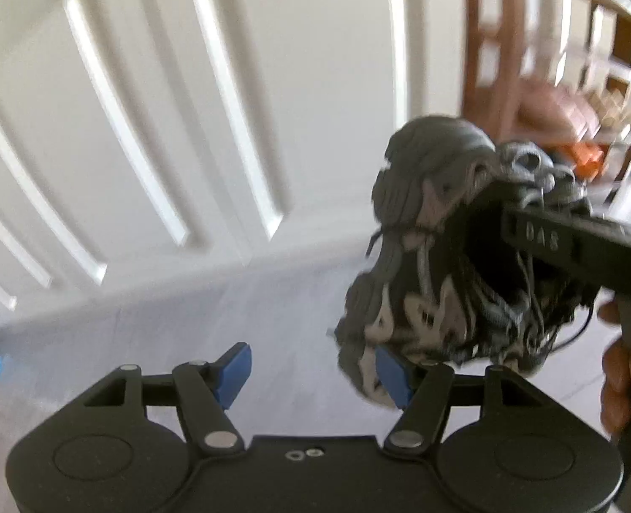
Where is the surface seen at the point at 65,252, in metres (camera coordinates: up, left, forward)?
(0.017, 0.487, 0.468)

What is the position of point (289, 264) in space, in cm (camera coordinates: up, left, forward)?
(-1.6, 5.1, 62.6)

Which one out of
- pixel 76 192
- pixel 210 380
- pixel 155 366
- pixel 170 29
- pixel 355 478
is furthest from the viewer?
pixel 155 366

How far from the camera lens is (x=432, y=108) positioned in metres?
0.405

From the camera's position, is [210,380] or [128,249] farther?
[128,249]

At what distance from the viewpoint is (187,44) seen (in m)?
0.290

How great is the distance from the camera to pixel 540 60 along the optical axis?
0.624m

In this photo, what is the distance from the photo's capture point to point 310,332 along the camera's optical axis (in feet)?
1.894

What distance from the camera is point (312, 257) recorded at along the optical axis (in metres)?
0.619

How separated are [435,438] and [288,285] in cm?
60.3

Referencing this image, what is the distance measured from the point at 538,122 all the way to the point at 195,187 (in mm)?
673

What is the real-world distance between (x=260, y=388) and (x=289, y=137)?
16.40 inches

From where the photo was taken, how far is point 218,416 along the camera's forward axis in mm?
67

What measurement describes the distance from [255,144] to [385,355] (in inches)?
14.52

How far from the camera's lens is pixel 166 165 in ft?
1.336

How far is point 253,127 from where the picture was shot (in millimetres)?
394

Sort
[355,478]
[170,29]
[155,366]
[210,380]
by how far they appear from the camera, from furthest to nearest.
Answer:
[155,366], [170,29], [210,380], [355,478]

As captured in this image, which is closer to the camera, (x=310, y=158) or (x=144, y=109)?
(x=144, y=109)

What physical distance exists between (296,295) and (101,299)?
45.3 cm

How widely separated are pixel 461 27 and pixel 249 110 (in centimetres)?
31.6

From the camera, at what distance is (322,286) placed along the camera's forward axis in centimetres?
64.1

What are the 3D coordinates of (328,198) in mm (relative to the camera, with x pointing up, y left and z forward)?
(95, -20, 507)
